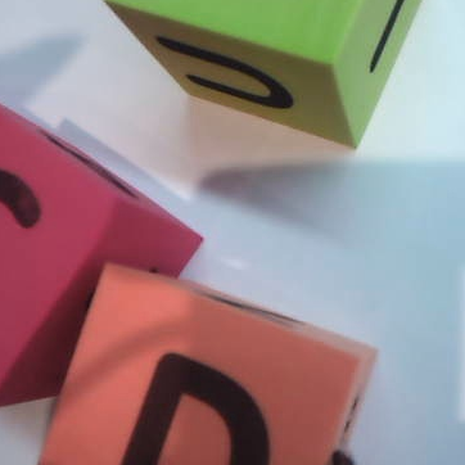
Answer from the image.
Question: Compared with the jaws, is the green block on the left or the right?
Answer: Right!

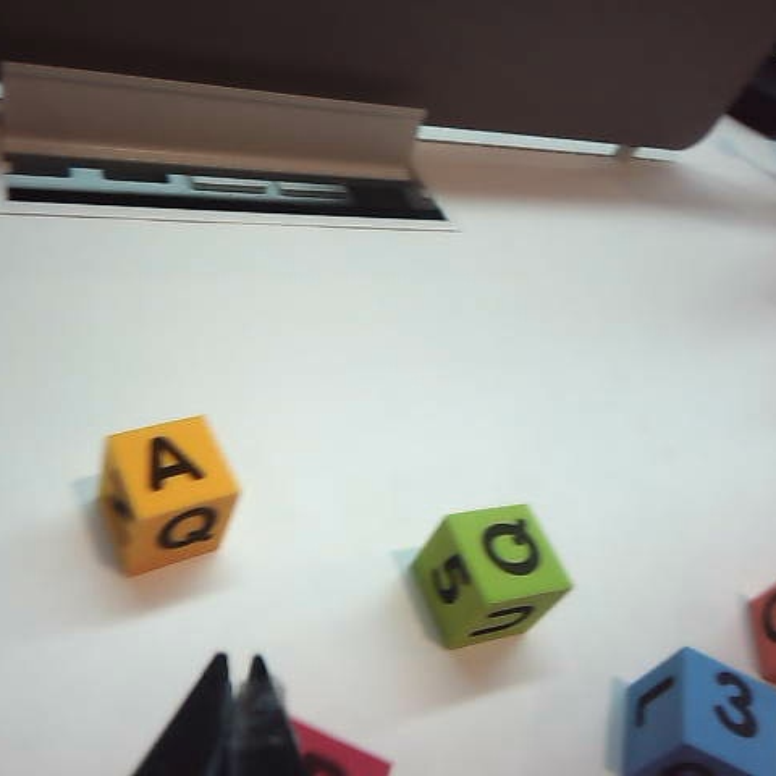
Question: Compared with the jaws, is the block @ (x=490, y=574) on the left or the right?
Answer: Right!

